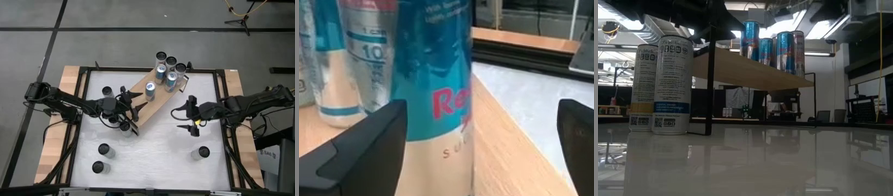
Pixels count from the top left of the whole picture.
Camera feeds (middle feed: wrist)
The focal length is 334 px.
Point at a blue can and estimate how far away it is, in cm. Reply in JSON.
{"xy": [411, 81], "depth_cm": 12.5}
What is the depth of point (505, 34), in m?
0.765
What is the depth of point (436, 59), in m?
0.124
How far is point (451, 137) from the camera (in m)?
0.144
